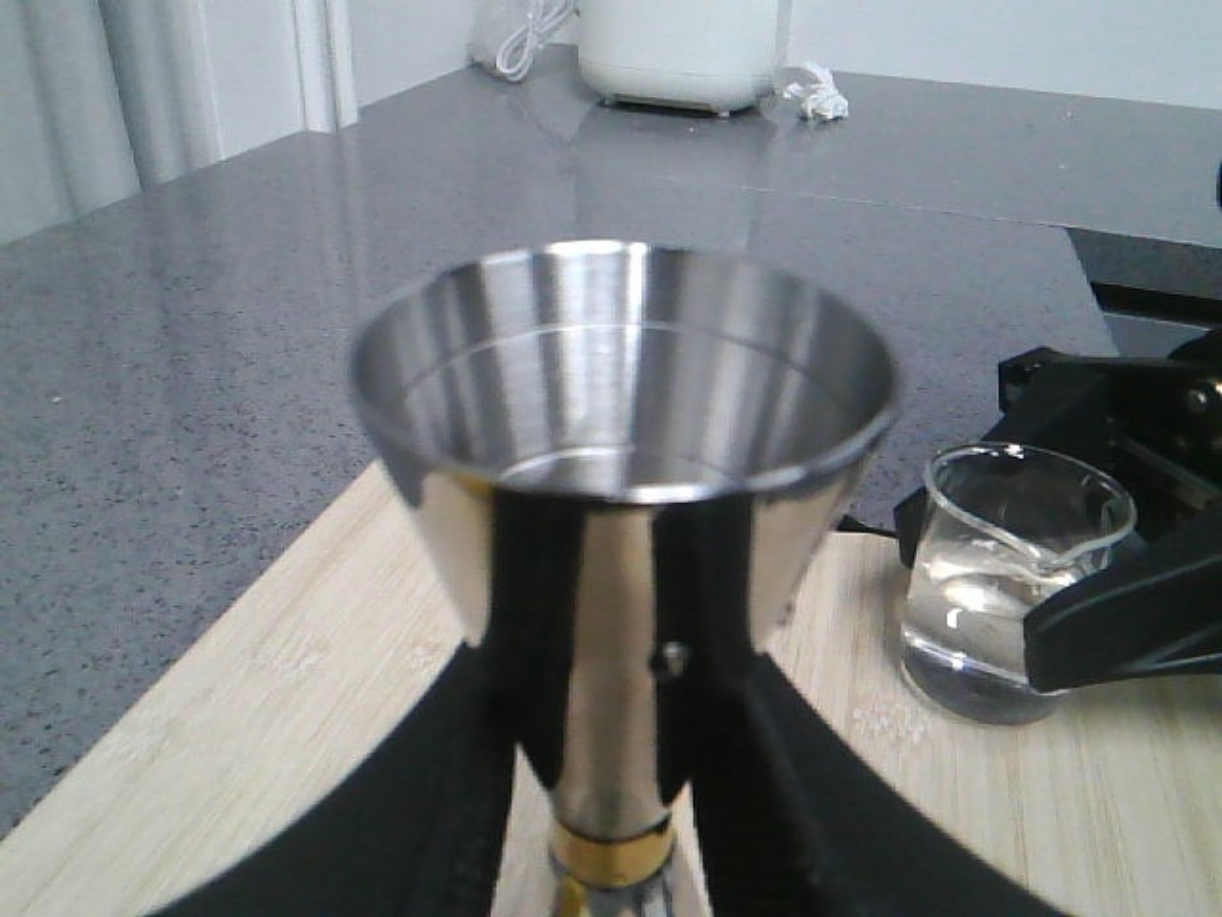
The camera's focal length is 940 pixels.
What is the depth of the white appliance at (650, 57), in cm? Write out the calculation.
Physical size ~ 20.4 cm
Endpoints: (579, 57), (778, 57)
Apparent size = 778 - 579 = 199 px
Depth = focal length * physical size / apparent size = 940 * 20.4 / 199 = 96.4 cm
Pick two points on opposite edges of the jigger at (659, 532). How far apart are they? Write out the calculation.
Physical size ~ 3.9 cm
Endpoints: (461, 617), (878, 440)
Apparent size = sqrt((878 - 461)**2 + (617 - 440)**2) = 453 px
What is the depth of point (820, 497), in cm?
7.1
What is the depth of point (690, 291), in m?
0.103
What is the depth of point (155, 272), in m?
0.534
